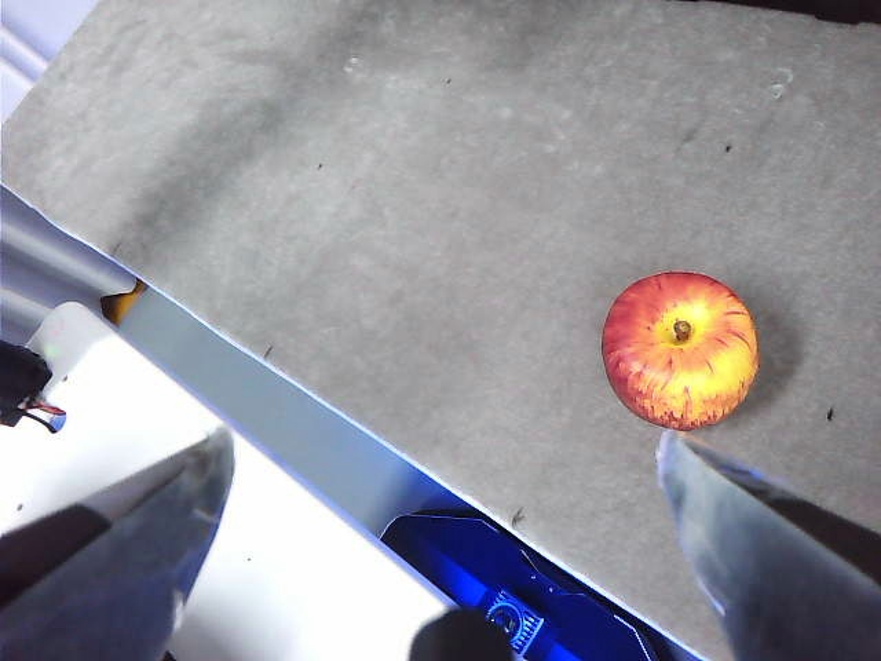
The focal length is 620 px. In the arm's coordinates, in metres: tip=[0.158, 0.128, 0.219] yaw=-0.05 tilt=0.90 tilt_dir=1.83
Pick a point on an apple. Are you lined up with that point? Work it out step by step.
Apple: at (682, 349)
Where the gripper would land if lowered straight down: (593, 563)
Error right in the picture ≈ 0.055 m
Error up in the picture ≈ 0.081 m
Picture right, in the arm's axes = (cos(yaw), sin(yaw)) = (cos(-0.05), sin(-0.05)) = (0.999, -0.050)
Picture up, in the arm's axes = (-sin(yaw), cos(yaw)) = (0.050, 0.999)
Move = error right × picture right + error up × picture up = 0.055 × (0.999, -0.050) + 0.081 × (0.050, 0.999) = (0.059, 0.078) m
Goal = tip + move = (0.158, 0.128) + (0.059, 0.078) = (0.217, 0.206) m
Length of the move = √(0.059² + 0.078²) = 0.098 m
Lined up (within 0.02 m)? 0.098 ≥ 0.02, so no
